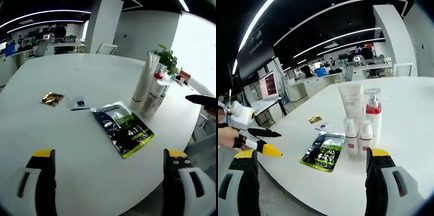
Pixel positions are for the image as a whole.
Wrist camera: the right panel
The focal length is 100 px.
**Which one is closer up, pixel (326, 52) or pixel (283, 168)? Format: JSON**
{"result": "pixel (283, 168)"}

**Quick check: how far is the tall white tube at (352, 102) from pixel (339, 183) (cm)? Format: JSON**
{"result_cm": 20.0}

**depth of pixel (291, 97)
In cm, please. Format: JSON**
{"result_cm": 370.4}

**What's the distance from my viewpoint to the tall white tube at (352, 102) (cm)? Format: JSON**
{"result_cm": 22.4}

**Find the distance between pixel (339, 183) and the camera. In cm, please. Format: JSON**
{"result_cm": 17.3}

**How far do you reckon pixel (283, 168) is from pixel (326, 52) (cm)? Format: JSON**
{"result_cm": 579.7}

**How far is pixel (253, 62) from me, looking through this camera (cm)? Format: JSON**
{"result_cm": 56.0}

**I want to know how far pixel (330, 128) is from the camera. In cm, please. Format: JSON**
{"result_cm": 39.8}

